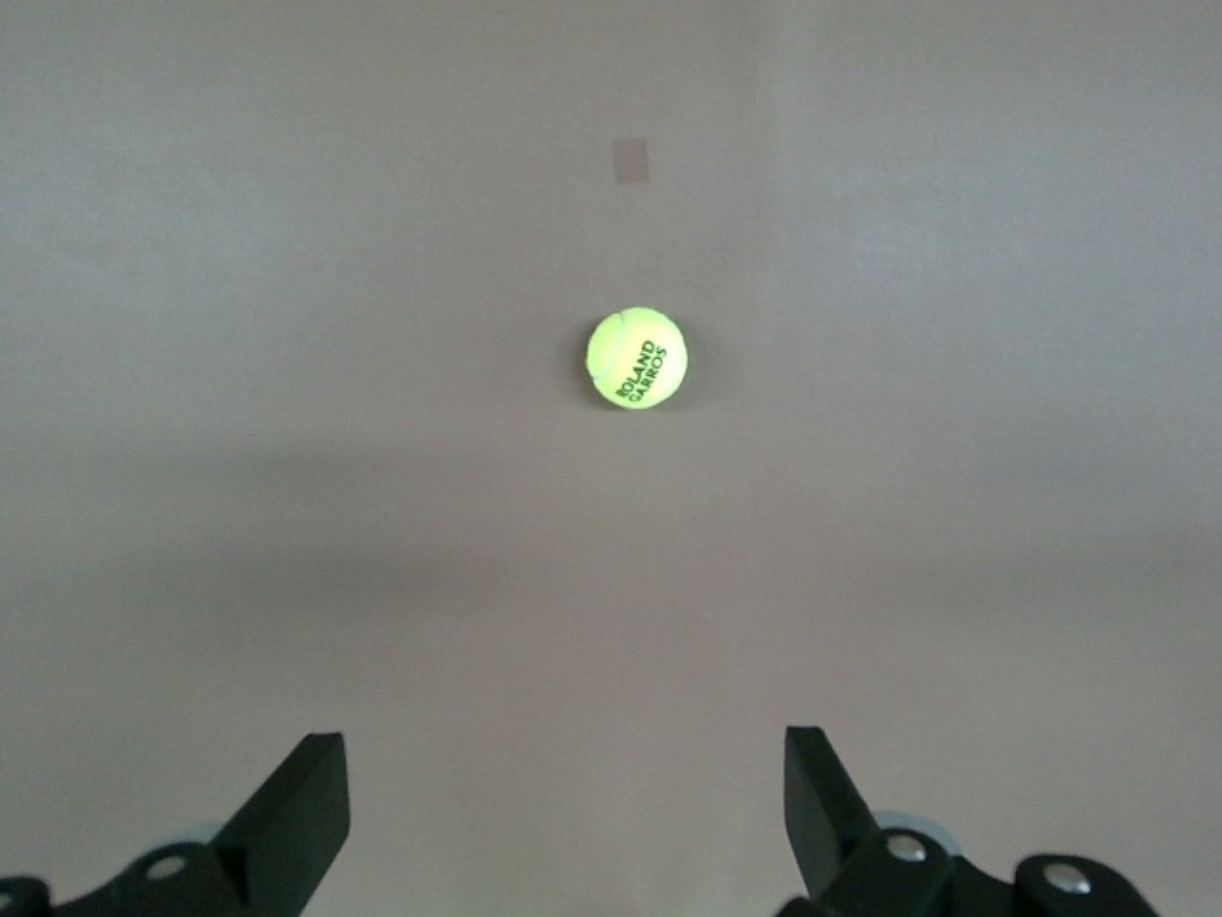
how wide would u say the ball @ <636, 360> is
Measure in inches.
It measures about 2.8 inches.

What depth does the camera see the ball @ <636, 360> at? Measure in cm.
About 48.3 centimeters.

